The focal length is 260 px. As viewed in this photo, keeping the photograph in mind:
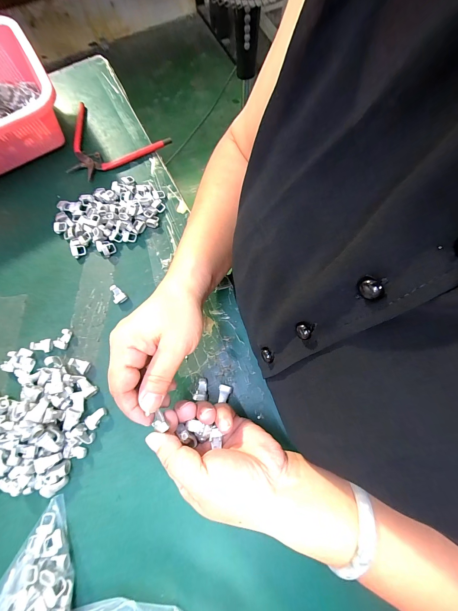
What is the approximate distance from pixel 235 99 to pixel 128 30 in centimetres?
69.1

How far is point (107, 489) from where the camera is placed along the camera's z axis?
266mm

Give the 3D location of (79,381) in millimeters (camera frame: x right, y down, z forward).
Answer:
(-166, 85, 288)

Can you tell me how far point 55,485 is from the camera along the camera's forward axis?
260 mm

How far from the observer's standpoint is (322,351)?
0.508ft

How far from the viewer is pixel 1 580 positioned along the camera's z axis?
0.796 ft

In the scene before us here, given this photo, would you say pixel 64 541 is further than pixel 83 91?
No

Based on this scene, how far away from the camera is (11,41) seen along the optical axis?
35.2cm

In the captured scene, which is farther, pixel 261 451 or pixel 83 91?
pixel 83 91

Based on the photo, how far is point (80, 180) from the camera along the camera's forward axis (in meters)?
0.369

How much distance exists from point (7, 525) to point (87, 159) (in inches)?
17.42

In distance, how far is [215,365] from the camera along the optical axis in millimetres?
294

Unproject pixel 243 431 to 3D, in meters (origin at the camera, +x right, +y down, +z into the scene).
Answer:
(0.012, 0.106, 0.220)

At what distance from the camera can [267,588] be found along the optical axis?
9.53 inches

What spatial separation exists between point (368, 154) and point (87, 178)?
373mm

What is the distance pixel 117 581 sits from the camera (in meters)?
0.243

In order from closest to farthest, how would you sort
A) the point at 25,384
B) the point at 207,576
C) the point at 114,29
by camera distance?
the point at 207,576 → the point at 25,384 → the point at 114,29

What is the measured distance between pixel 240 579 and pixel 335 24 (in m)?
0.418

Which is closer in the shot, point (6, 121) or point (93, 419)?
point (93, 419)

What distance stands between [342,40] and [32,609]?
1.547ft

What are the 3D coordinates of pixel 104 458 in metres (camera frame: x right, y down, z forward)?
(-0.131, 0.161, 0.273)

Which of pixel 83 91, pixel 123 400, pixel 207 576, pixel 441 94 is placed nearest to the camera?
pixel 441 94

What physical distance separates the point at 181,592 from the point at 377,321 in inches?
12.00
